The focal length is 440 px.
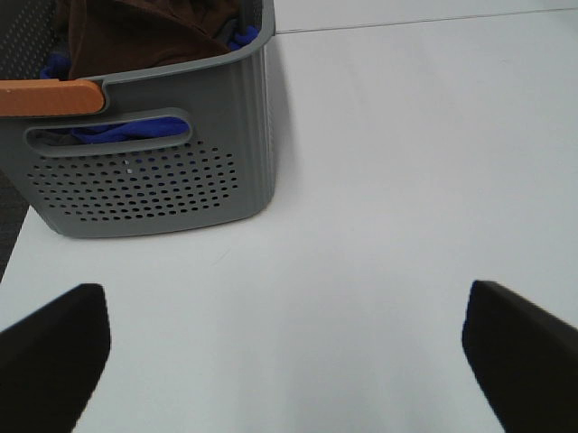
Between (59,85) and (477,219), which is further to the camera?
(477,219)

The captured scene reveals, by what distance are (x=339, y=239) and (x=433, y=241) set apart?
9.0 cm

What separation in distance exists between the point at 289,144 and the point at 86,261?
254 millimetres

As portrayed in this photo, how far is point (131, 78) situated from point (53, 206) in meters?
0.179

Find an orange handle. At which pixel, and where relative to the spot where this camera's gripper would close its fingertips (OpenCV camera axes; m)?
(50, 96), offset (-0.157, -0.099, 0.177)

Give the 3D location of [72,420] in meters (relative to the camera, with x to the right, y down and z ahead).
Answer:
(-0.049, 0.051, 0.102)

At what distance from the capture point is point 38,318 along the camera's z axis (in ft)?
0.312

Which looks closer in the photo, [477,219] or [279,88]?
[477,219]

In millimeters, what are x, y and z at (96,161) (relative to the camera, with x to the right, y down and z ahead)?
(-153, -28, 359)

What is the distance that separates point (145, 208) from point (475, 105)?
0.413 meters

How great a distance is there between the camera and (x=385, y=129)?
0.541 meters

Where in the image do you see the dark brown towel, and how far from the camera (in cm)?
[136,37], 49.3 cm

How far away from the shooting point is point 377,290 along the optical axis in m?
0.402

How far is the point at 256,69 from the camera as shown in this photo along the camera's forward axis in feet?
1.088

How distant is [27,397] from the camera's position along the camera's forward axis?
0.085 m

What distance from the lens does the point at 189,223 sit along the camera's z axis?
0.439 metres

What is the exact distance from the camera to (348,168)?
0.503 metres

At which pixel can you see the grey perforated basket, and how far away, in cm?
[154,180], 38.4 cm

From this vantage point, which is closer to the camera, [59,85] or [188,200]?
[59,85]

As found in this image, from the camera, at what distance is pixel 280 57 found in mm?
656
